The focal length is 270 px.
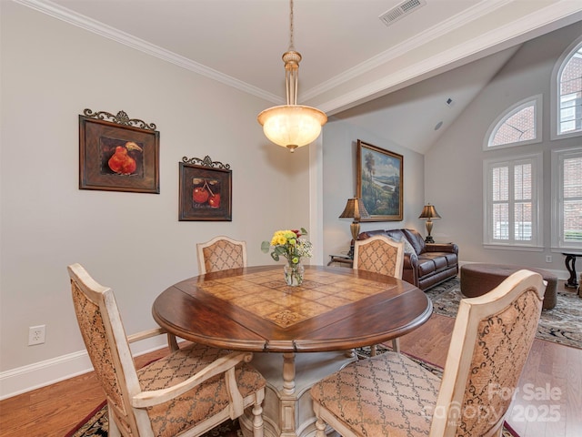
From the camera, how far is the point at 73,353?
2053mm

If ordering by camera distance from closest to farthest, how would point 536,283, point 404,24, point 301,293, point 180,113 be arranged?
point 536,283, point 301,293, point 404,24, point 180,113

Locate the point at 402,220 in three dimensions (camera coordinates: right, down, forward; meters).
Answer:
(2.32, 0.05, 5.57)

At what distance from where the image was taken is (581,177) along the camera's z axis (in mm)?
4582

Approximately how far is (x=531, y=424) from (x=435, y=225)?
523cm

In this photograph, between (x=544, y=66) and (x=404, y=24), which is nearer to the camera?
(x=404, y=24)

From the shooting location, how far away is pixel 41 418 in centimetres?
160

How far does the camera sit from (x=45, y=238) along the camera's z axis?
194 centimetres

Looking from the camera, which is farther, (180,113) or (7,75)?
(180,113)

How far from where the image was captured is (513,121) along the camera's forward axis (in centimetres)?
525

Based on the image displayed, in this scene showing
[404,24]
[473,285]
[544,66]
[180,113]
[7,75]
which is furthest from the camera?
[544,66]

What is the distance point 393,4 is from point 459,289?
4.05 m

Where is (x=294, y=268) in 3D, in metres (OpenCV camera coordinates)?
(0.02, 0.30, 1.63)

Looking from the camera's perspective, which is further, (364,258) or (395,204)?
(395,204)

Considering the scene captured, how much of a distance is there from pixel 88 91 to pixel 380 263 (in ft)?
8.94

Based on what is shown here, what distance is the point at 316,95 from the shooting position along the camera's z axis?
10.6ft

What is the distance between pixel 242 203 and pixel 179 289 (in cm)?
166

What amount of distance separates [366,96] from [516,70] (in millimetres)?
4463

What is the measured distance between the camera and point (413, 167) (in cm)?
597

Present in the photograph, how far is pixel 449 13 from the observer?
2057 mm

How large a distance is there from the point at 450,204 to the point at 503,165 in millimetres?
1194

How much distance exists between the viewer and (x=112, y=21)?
213 centimetres

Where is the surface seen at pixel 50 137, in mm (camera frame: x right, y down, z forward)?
(-1764, -590, 1963)
